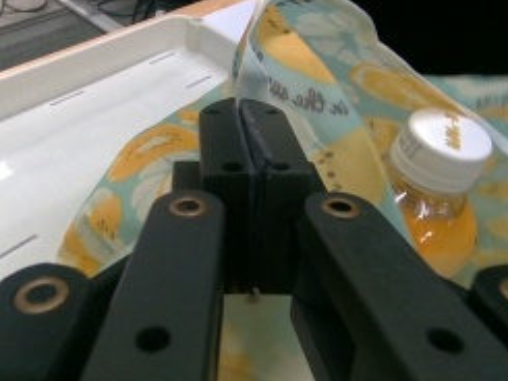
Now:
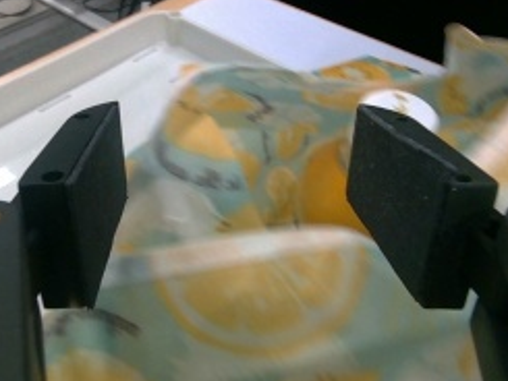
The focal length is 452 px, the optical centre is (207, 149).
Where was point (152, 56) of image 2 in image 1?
[169, 60]
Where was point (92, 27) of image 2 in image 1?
[105, 30]
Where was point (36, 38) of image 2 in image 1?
[47, 35]
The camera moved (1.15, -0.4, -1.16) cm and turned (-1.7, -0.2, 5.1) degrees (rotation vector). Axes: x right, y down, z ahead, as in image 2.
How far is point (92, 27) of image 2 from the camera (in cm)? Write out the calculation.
In image 1: (105, 30)
Lens distortion: small
Without the rotation = (105, 30) rotated by (1.7, 0.2, -5.1) degrees = (95, 25)
Disparity in x = 95 − 92 = 3 px, too small to triangulate
Estimated depth ≈ 180.6 cm
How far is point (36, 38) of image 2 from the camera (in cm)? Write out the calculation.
In image 1: (47, 35)
Lens distortion: small
Without the rotation = (47, 35) rotated by (1.7, 0.2, -5.1) degrees = (37, 36)
Disparity in y = 36 − 38 = -2 px, too small to triangulate
Estimated depth ≈ 177.8 cm
